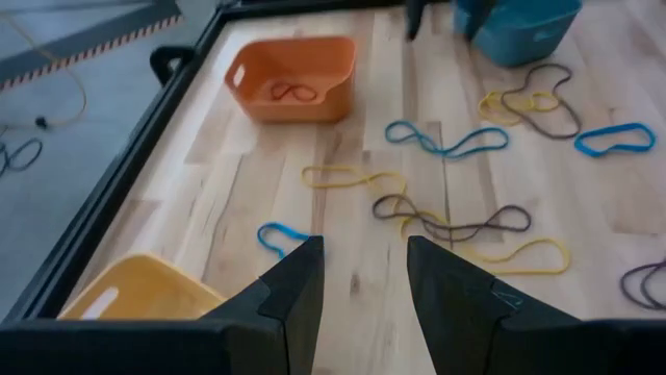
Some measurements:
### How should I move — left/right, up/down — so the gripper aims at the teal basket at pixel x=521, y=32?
Lining the jaws up with the teal basket at pixel x=521, y=32 requires a translation of 20.1 centimeters to the right and 9.5 centimeters up.

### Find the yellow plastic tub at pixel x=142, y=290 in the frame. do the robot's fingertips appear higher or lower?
In the frame, the robot's fingertips appear higher than the yellow plastic tub at pixel x=142, y=290.

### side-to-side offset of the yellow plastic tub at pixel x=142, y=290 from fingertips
Measured sideways from the fingers, the position of the yellow plastic tub at pixel x=142, y=290 is 17.7 centimeters to the left.

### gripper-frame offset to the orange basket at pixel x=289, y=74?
In the end effector's frame, the offset from the fingertips to the orange basket at pixel x=289, y=74 is 7.6 centimeters to the left, 4.7 centimeters up and 39.7 centimeters forward.

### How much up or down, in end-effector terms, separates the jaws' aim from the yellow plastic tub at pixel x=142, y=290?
In the gripper's frame, the yellow plastic tub at pixel x=142, y=290 sits relative to its pointing line, up or down, at 12.2 centimeters down.

